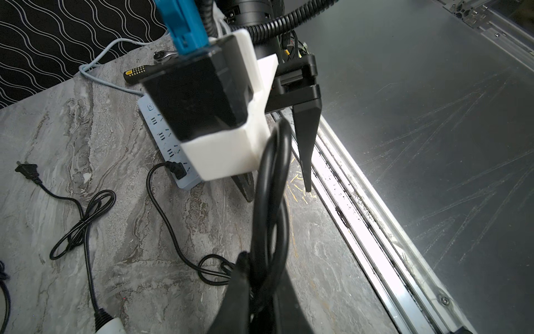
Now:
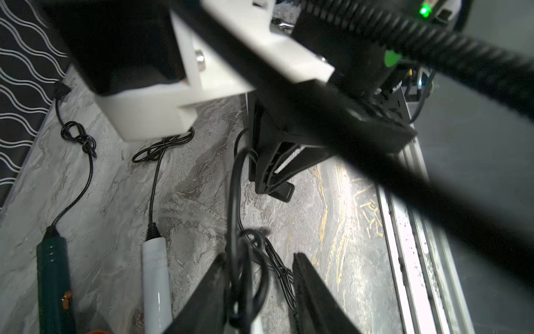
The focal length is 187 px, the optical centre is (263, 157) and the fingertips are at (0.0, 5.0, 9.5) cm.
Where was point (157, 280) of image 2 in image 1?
out of view
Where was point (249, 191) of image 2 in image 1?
[191, 221]
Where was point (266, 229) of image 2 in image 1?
[219, 248]
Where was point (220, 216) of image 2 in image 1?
[171, 260]
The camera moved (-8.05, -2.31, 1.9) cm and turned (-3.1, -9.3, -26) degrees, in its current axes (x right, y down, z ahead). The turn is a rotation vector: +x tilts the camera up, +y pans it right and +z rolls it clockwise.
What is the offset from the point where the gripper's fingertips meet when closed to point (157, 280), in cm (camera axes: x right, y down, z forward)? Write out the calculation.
Same point in image 1: out of view, so can't triangulate
Estimated depth ≈ 27.4 cm
Right of the camera ≈ -15.4 cm
Down from the camera ≈ 16.9 cm
From the fingertips = (right, down, depth) - fingertips = (-15.4, 16.9, 27.4) - (0.0, 5.0, 9.5) = (-15.4, 11.9, 17.9) cm
Between the fingers? no
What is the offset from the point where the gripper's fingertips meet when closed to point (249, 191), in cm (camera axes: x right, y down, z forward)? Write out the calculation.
Same point in image 1: (191, 221)
Lens distortion: small
With the camera's turn undone = (191, 221) rotated by (3.1, 9.3, 26) degrees = (207, 178)
Shift in x = 207 - 249 = -42 px
Pixels from centre = 207 - 263 = -56 px
Depth = (focal length * move right - pixels from centre * move ahead) / shift = (187 * (-8.05) - (-56) * 1.9) / (-42) = (-1505.35 - (-106.4)) / (-42) = -1398.95 / (-42) = 33.3 cm
Right of the camera ≈ -2.4 cm
Down from the camera ≈ 5.7 cm
From the fingertips = (right, down, depth) - fingertips = (-2.4, 5.7, 33.3) - (0.0, 5.0, 9.5) = (-2.4, 0.7, 23.8) cm
Between the fingers? no
